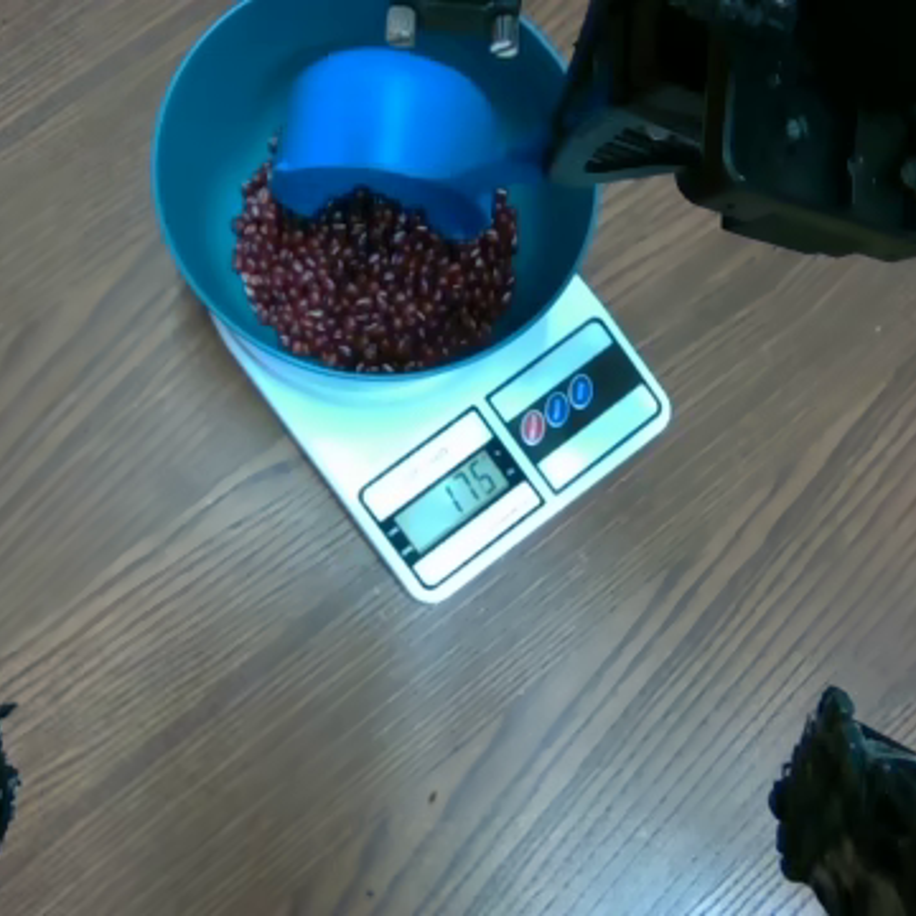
Along the approach direction, how far must the gripper still advance to reach the blue scoop? Answer in centimeters. Number only. 23.1
Which way and how far, on each of its three axes, should the hand travel to reach the bowl at pixel <270, 36>? Answer in centimeters. Number only. Use signs: + is right and down and forward. -5.7, -8.0, 29.9
Need to align with the blue scoop: what's my horizontal and vertical correction? Answer in centimeters. Number only. Positive means right and down. -0.6, -5.0
I want to know the distance between the gripper fingertips and the display at pixel <469, 487>. Answer in centimeters. Number only. 28.1
